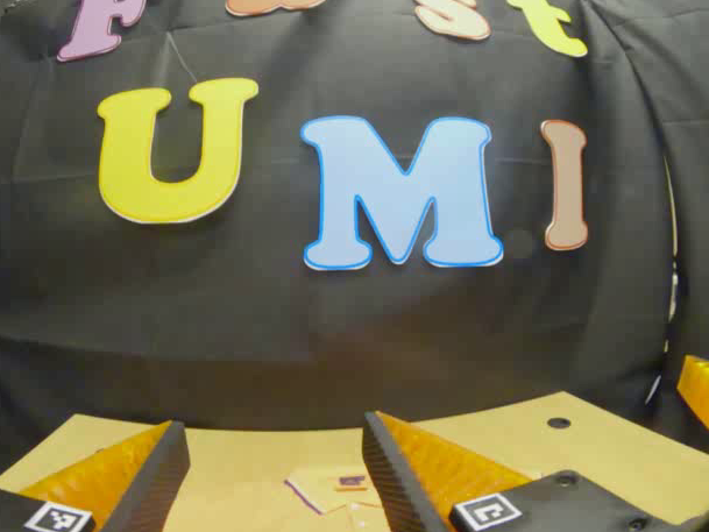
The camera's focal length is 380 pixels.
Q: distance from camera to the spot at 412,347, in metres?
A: Approx. 0.738 m
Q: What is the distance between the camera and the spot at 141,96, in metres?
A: Approx. 0.626 m
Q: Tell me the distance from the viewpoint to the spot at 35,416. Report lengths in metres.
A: Approx. 0.575 m
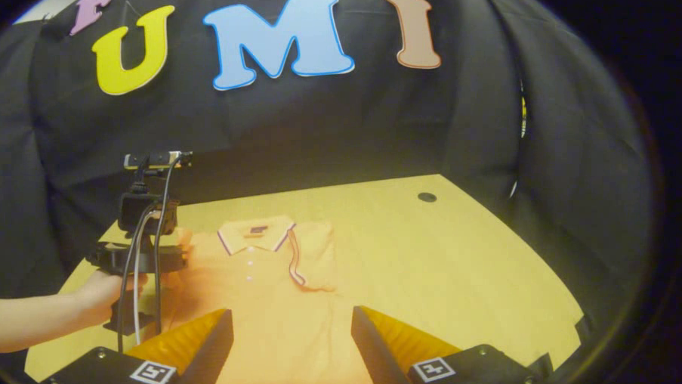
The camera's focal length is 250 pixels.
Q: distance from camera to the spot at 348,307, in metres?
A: Approx. 0.315 m
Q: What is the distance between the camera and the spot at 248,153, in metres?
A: Approx. 0.601 m
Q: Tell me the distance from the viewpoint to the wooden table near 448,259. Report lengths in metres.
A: Approx. 0.408 m
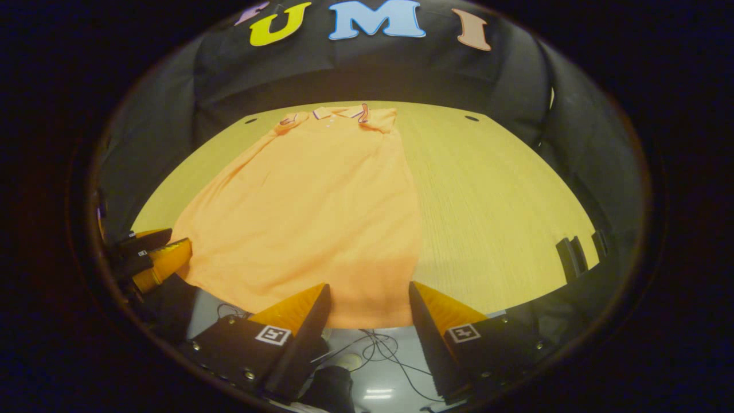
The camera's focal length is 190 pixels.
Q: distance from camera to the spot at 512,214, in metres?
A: Approx. 0.191 m
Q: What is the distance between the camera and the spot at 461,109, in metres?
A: Approx. 0.591 m
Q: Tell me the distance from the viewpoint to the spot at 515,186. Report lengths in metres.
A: Approx. 0.233 m
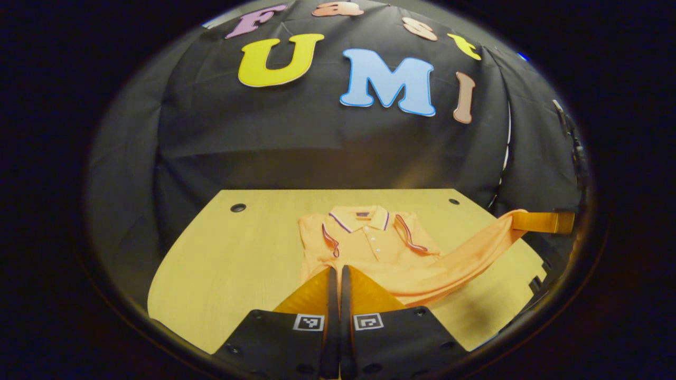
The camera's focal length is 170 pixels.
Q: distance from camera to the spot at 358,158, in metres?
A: Approx. 0.659 m
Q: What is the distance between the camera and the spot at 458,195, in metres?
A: Approx. 0.733 m
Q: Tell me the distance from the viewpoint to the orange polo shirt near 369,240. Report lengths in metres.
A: Approx. 0.415 m
